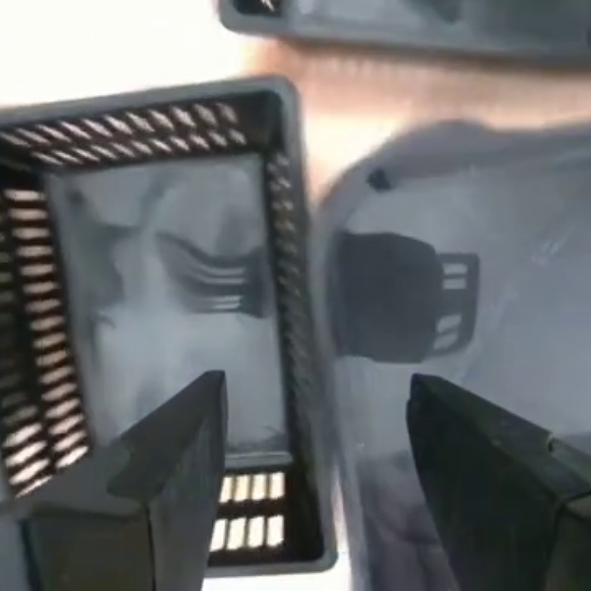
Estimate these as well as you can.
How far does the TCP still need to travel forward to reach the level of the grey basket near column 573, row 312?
around 0.099 m

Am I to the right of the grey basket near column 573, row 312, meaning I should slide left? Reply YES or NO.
NO

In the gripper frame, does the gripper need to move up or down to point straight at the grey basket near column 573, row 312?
down

